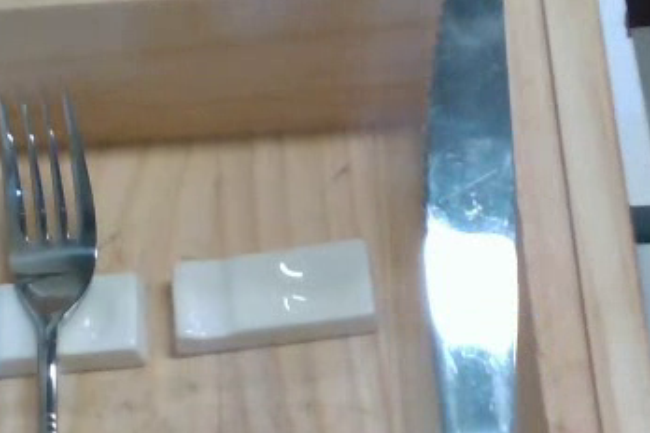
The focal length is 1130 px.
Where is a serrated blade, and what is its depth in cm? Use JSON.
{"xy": [471, 267], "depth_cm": 17.6}
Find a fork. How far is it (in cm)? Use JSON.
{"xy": [53, 254], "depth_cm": 41.8}
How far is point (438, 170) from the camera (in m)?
0.179
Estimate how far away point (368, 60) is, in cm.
41.3
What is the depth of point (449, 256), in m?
0.177
